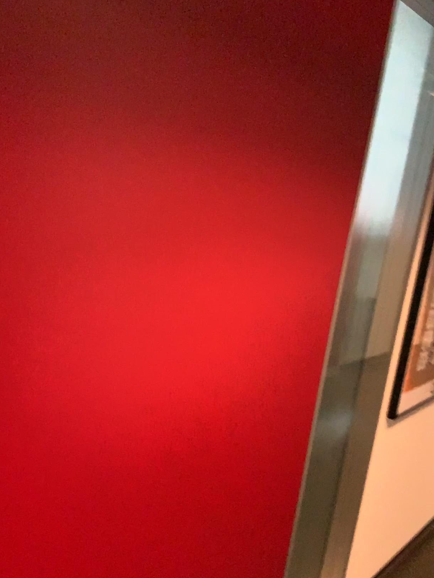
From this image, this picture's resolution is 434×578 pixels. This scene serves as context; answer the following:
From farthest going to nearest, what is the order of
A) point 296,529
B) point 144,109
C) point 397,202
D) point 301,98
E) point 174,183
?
point 296,529 → point 397,202 → point 301,98 → point 174,183 → point 144,109

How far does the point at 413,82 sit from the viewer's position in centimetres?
180

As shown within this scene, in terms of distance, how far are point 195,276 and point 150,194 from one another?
0.20 metres

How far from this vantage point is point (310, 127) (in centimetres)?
125

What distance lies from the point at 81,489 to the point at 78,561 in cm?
15

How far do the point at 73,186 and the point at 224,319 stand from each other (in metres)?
0.47

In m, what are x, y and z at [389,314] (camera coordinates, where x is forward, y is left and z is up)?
(1.90, -0.58, -0.08)

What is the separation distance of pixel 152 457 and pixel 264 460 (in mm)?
432

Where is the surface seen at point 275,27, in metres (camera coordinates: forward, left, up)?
(1.08, -0.11, 0.50)

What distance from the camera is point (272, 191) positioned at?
47.3 inches

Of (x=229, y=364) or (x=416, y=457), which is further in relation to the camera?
(x=416, y=457)

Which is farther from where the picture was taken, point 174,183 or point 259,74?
point 259,74

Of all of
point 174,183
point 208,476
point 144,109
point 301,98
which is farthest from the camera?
point 208,476

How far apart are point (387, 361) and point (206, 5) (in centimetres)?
138

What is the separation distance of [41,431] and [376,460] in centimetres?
155

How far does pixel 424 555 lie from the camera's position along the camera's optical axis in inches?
105

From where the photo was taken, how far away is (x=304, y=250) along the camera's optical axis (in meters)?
1.36

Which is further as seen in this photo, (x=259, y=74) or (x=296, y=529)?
(x=296, y=529)

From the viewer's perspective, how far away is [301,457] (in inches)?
62.9

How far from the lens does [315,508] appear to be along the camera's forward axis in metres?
2.13

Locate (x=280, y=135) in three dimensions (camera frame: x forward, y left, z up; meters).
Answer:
(1.18, -0.13, 0.32)

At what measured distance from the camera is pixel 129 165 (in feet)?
2.93

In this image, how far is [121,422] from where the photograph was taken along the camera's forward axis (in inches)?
40.4
